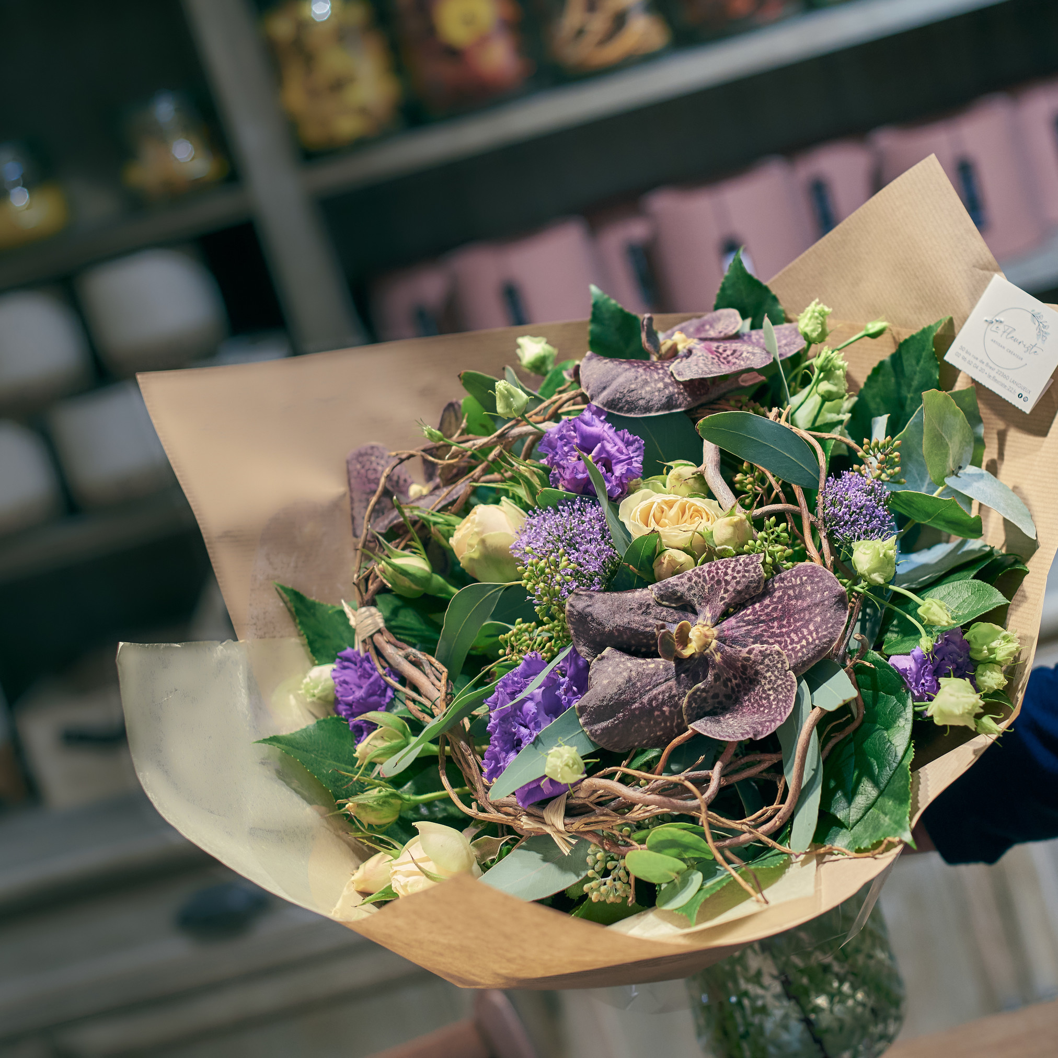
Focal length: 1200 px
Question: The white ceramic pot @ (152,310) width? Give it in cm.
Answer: 12.7cm

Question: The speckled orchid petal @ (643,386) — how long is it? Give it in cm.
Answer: 6.0cm

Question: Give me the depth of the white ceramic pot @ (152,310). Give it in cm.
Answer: 103.4cm

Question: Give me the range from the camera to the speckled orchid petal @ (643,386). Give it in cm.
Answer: 45.9cm

